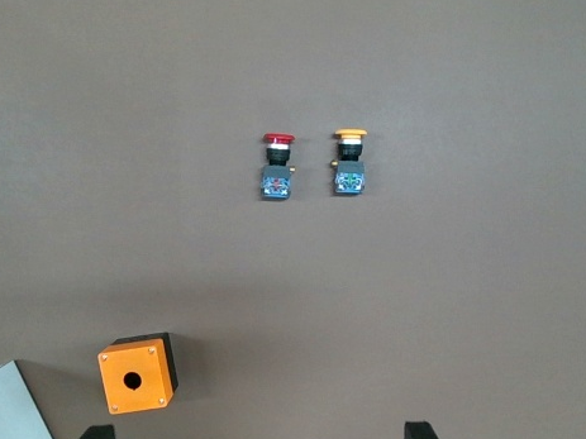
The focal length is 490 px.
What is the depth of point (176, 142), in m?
0.61
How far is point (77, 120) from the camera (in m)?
0.61
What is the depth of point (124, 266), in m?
0.63
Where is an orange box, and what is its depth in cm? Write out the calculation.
Location: (139, 377)
Edge pixels: (103, 380), (174, 367)
Span in the image = sqrt((174 - 103)^2 + (380 - 367)^2) = 72 px
Actual span: about 8.5 cm
Distance = focal length * actual span / span in the image = 490 * 8.5 / 72 = 57.8 cm
